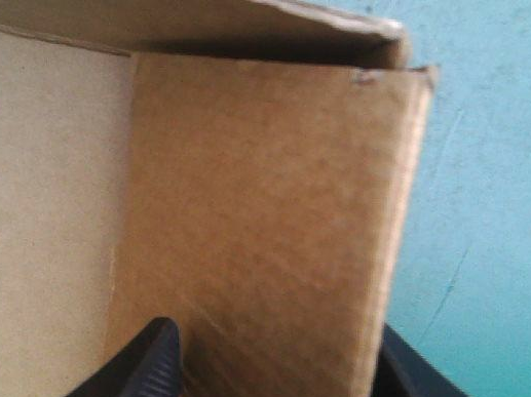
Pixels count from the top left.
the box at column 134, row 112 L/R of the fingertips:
Left.
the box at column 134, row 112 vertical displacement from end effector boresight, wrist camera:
Up: 5 cm.
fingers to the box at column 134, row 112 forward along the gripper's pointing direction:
6 cm.
